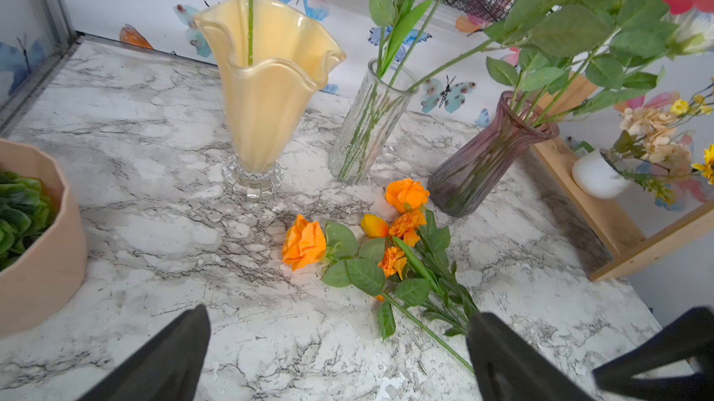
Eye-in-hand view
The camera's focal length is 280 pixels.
How far in the gripper's pointing direction does the orange rose at pixel (x=304, y=245) lie beyond the fingertips (meters)?
0.211 meters.
The orange rose at pixel (x=304, y=245) - right of the hand or not? Answer yes or no.
No.
TCP to the yellow ruffled vase, side/vertical/depth components (meters)?
0.066 meters to the left / 0.027 meters up / 0.209 meters forward.
Give the lateral move that would center the gripper on the tan pot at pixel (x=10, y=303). Measure in meters.
0.248 meters to the left.
The green stem at pixel (x=396, y=303) sits on which side of the fingers, left or right?
Right.
